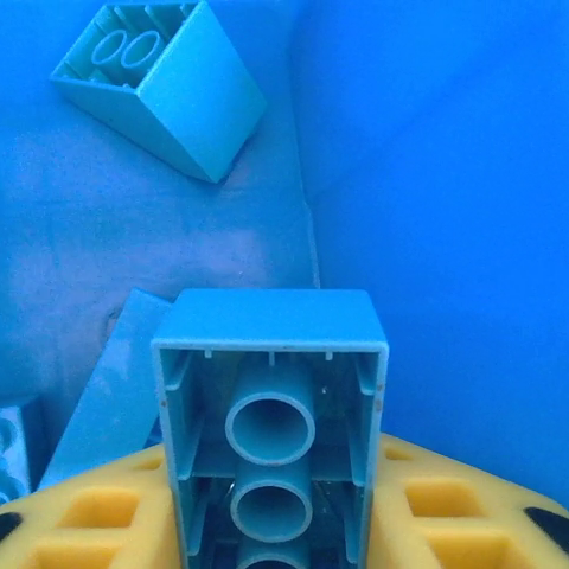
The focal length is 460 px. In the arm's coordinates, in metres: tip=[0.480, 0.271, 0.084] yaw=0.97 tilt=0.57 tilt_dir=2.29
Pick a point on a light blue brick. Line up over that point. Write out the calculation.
Light blue brick: at (269, 392)
Spot straight below the gripper: (270, 460)
Gap right in the image: about -0.005 m
Gap up in the image: about 0.017 m
Image right, in the arm's axes = (cos(yaw), sin(yaw)) = (cos(0.97), sin(0.97)) = (0.565, 0.825)
Image up, in the arm's axes = (-sin(yaw), cos(yaw)) = (-0.825, 0.565)
Move = gap right * image right + gap up * image up = -0.005 * (0.565, 0.825) + 0.017 * (-0.825, 0.565) = (-0.017, 0.005) m
New position = tip + move = (0.480, 0.271) + (-0.017, 0.005) = (0.463, 0.276) m
Distance to move = sqrt((-0.017)^2 + 0.005^2) = 0.018 m
Already lined up (within 0.02 m)? 0.018 < 0.02, so yes
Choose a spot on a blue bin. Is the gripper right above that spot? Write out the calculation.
Blue bin: at (453, 178)
Spot straight below the gripper: (270, 460)
Gap right in the image: about 0.031 m
Gap up in the image: about 0.053 m
Image right, in the arm's axes = (cos(yaw), sin(yaw)) = (cos(0.97), sin(0.97)) = (0.565, 0.825)
Image up, in the arm's axes = (-sin(yaw), cos(yaw)) = (-0.825, 0.565)
Move = gap right * image right + gap up * image up = 0.031 * (0.565, 0.825) + 0.053 * (-0.825, 0.565) = (-0.026, 0.056) m
New position = tip + move = (0.480, 0.271) + (-0.026, 0.056) = (0.454, 0.327) m
Distance to move = sqrt((-0.026)^2 + 0.056^2) = 0.062 m
Lined up (within 0.02 m)? 0.062 >= 0.02, so no
